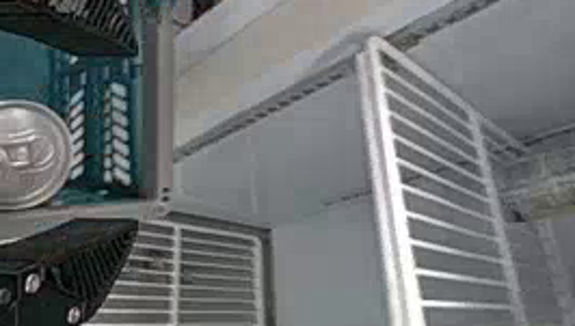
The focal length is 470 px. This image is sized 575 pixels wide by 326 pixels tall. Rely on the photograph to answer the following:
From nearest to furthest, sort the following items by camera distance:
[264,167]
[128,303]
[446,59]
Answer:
1. [446,59]
2. [264,167]
3. [128,303]

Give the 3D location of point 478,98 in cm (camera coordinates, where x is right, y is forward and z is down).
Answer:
(17.2, 41.8, -5.9)

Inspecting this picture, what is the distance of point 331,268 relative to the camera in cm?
70.7

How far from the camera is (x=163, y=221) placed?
67.5 centimetres

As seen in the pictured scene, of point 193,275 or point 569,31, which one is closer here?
point 569,31

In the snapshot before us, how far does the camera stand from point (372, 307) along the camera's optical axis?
64.8 cm

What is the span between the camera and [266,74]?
0.359 metres

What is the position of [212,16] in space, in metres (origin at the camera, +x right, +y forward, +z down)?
(-0.054, 0.336, -0.107)

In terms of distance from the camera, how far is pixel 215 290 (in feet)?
2.327

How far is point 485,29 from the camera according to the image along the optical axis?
321 millimetres

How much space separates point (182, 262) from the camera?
683 millimetres

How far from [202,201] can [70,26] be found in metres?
0.514

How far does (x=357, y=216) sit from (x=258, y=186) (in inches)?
6.72

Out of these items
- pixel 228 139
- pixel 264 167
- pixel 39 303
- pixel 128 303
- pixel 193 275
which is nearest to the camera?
pixel 39 303

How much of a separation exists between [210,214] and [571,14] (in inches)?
21.25

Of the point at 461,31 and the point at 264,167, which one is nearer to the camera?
the point at 461,31

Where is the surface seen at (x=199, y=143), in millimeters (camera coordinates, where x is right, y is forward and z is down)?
(-87, 469, -20)

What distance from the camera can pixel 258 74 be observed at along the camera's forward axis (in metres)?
0.359

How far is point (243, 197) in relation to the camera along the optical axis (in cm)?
64.9

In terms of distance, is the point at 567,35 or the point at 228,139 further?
the point at 228,139

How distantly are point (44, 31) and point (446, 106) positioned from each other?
333 millimetres

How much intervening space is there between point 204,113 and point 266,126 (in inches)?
2.52

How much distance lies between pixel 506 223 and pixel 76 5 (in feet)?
1.236
